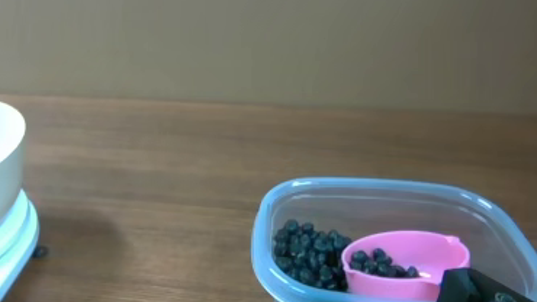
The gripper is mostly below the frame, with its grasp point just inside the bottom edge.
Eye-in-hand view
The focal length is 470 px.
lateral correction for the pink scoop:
right by 5.4 inches
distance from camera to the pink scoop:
12.3 inches
